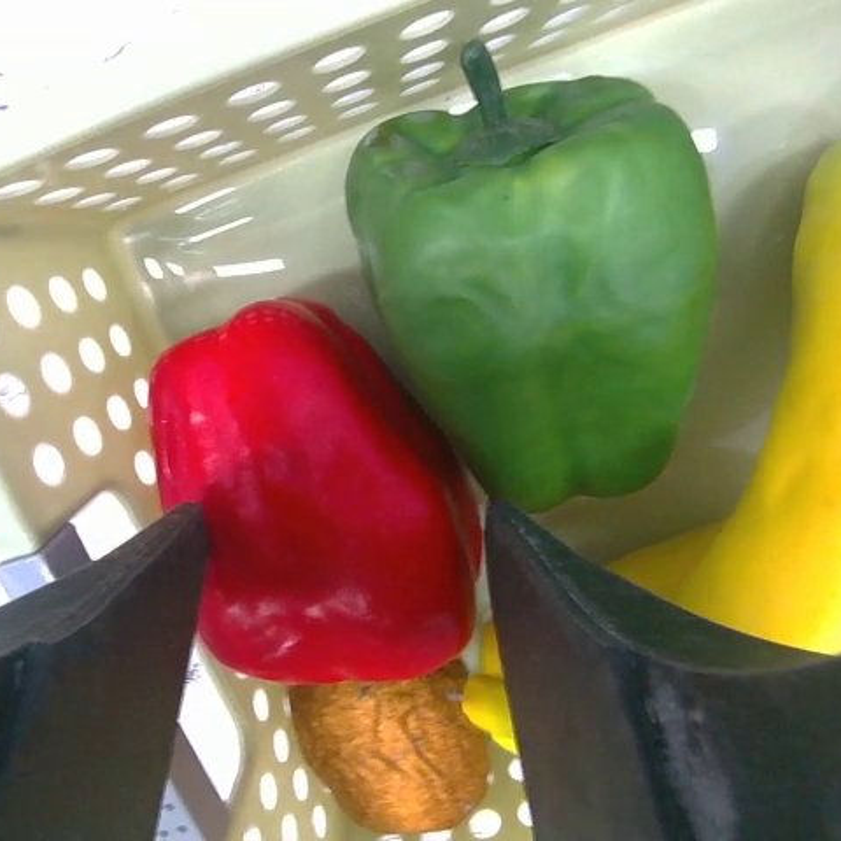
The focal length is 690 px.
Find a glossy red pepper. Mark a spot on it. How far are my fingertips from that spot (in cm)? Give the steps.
Where the fingertips would meet: pixel (347, 515), depth ≈ 14.9 cm
Glossy red pepper: pixel (333, 494), depth ≈ 13.3 cm
Forward = object depth − fingertip depth = 13.3 − 14.9 = -1.6 cm
Right of the fingertips ≈ -0.2 cm
Down from the fingertips ≈ -0.6 cm
Distance = √(forward² + right² + down²) = √((-1.6)² + (-0.2)² + (-0.6)²) = 1.7 cm
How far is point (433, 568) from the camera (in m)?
0.135
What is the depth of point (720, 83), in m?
0.170
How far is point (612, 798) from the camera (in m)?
0.066
